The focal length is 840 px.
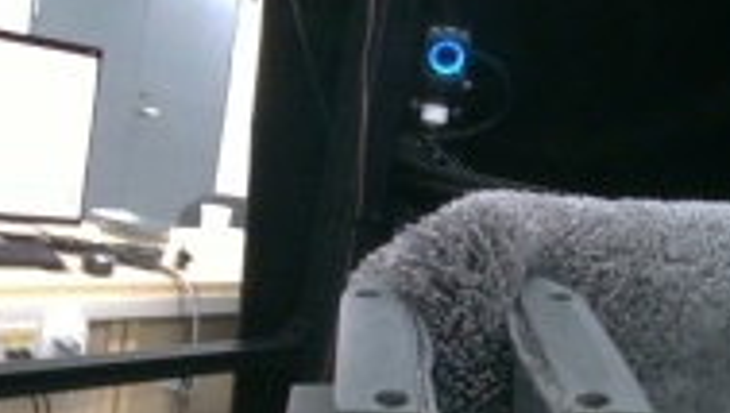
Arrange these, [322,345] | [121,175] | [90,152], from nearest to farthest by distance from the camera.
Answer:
[322,345]
[90,152]
[121,175]

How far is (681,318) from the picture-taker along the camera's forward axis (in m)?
0.136

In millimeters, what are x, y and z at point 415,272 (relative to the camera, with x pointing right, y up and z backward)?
(6, -8, -104)

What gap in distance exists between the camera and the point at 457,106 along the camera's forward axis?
1.418 m

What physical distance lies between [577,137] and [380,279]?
122.4 cm

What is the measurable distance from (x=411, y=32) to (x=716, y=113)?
491 mm

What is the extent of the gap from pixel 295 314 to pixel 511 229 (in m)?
1.332

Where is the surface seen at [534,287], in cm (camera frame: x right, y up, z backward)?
(2.1, -1.0, -10.5)

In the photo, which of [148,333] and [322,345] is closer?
[322,345]

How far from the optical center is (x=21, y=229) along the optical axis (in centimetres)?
169.3

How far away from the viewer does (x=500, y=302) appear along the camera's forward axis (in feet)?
0.332

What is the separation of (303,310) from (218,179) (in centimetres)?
400.4

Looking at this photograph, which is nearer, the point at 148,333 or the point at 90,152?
the point at 148,333

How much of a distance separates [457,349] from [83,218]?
1.767 meters

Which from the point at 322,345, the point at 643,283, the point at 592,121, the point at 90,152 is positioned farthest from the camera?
the point at 90,152

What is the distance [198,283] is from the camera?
1610 millimetres

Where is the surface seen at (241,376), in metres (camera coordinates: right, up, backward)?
(-0.204, -0.282, -1.366)

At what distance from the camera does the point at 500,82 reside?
137.6cm

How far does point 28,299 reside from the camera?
4.481 ft

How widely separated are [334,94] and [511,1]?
31.6 centimetres

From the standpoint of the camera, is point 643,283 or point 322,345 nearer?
point 643,283

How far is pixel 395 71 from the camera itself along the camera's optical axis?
4.522 feet

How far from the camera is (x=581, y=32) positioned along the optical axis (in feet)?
4.188
